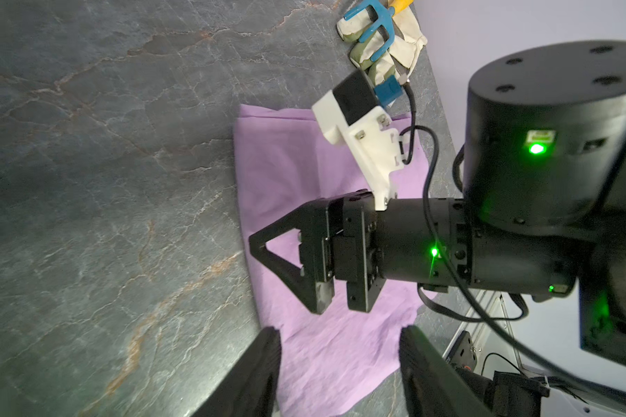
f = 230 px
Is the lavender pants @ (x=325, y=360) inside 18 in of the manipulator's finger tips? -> Yes
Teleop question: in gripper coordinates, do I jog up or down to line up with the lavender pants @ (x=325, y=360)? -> Down
